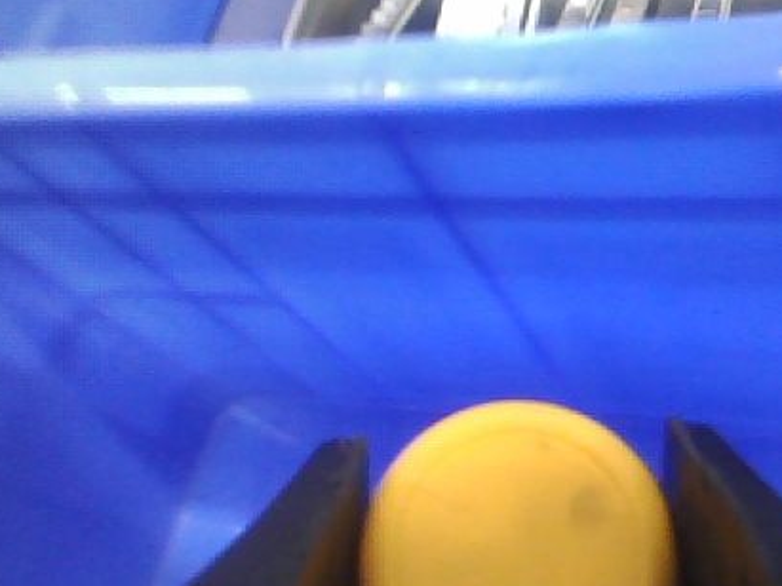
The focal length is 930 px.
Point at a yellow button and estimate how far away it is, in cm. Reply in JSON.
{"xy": [518, 577], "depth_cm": 9.8}
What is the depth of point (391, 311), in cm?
22.1
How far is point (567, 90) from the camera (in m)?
0.137
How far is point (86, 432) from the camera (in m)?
0.260
